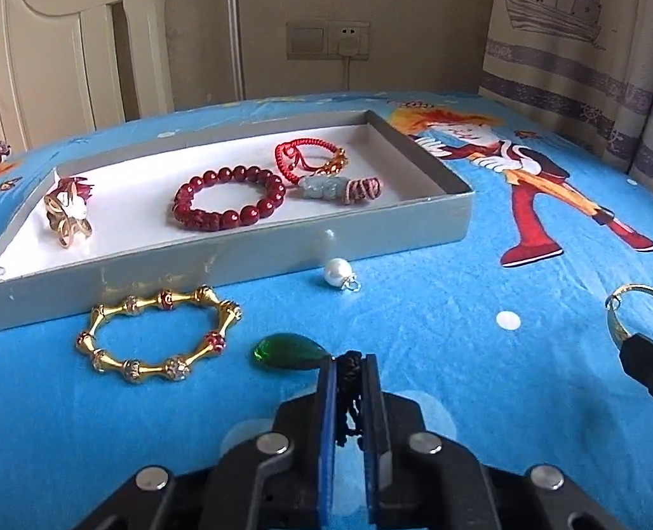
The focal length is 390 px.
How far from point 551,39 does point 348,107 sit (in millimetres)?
336

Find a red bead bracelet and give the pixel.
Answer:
(229,204)

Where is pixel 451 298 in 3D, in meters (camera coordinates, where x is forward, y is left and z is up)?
(0.184, -0.061, -0.016)

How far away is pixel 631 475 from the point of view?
3.89 inches

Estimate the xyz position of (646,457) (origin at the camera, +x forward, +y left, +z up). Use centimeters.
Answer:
(10.2, -12.6, -7.7)

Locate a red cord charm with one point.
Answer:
(319, 169)

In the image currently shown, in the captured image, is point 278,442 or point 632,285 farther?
point 632,285

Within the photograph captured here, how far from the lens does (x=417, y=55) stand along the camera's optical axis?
756 mm

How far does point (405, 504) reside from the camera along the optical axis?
0.200ft

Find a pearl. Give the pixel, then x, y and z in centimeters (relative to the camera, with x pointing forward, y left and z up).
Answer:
[337, 273], at (18.7, -0.5, -0.4)

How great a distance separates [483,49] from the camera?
739 mm

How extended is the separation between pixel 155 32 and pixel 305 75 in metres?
0.35

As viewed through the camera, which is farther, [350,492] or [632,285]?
[632,285]

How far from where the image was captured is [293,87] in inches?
31.31

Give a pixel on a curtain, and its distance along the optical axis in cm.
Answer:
(605, 0), 37.7 cm

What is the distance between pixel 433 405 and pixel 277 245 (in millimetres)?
102

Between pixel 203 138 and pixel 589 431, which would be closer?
pixel 589 431

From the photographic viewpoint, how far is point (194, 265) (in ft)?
0.59

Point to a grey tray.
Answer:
(236, 251)

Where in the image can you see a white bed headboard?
(1,64)

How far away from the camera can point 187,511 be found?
0.06 meters

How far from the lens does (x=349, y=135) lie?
0.34 m

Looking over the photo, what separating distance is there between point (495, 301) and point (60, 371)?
0.21 meters
